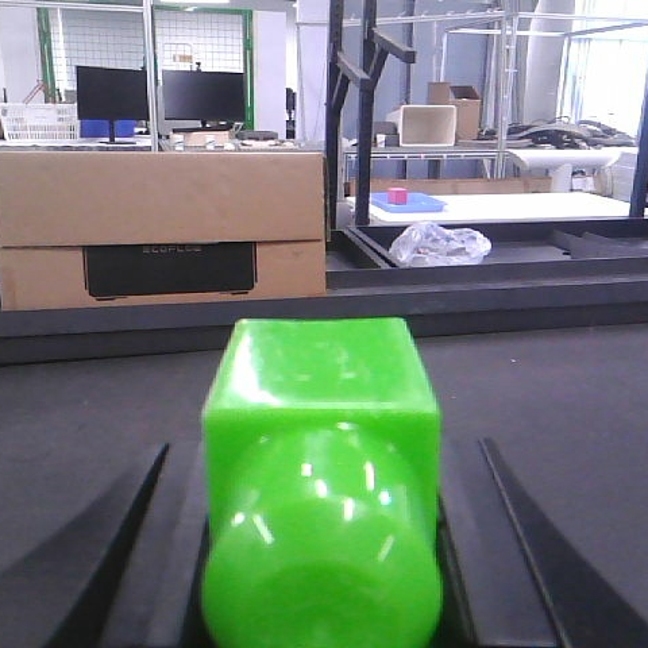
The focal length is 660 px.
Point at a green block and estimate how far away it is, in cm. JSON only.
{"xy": [323, 380], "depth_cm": 9.1}
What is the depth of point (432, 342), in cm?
101.4
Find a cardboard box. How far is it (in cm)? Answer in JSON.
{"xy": [158, 203], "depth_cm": 92.3}
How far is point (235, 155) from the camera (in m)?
0.936
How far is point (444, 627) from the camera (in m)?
0.078
